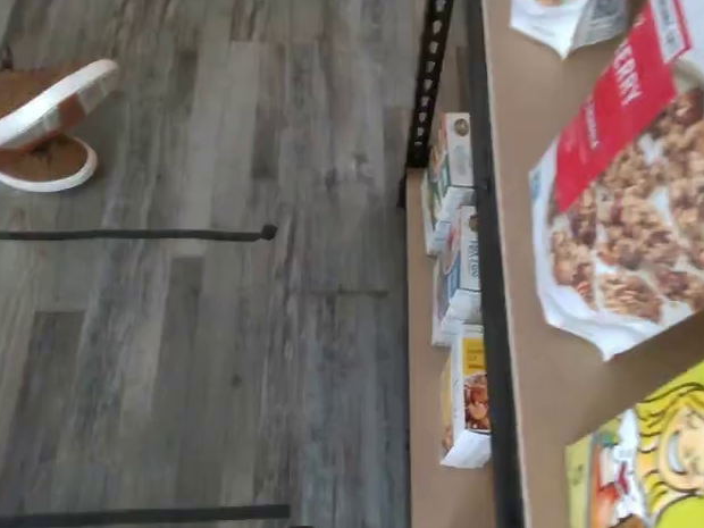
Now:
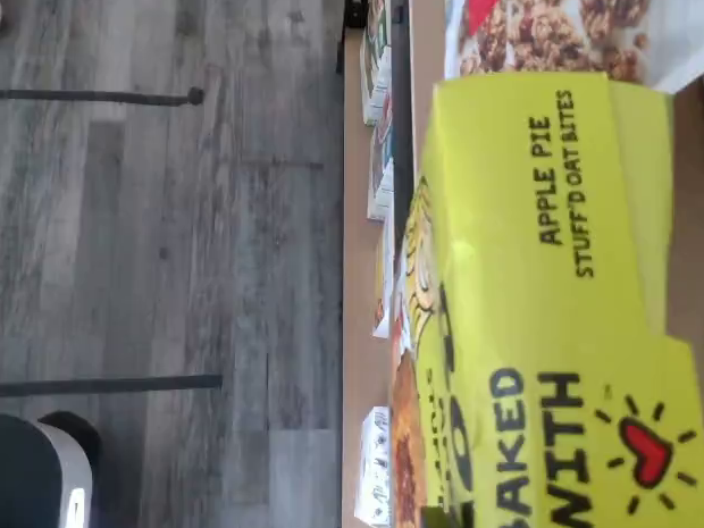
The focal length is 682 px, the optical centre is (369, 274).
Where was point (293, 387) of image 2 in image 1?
[361, 518]
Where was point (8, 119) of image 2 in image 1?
[97, 257]
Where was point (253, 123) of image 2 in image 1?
[321, 255]
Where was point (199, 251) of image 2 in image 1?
[269, 378]
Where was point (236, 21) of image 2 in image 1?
[306, 163]
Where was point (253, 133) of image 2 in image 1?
[321, 264]
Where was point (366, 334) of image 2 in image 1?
[433, 462]
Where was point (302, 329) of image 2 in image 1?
[369, 457]
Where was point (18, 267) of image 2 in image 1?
[100, 396]
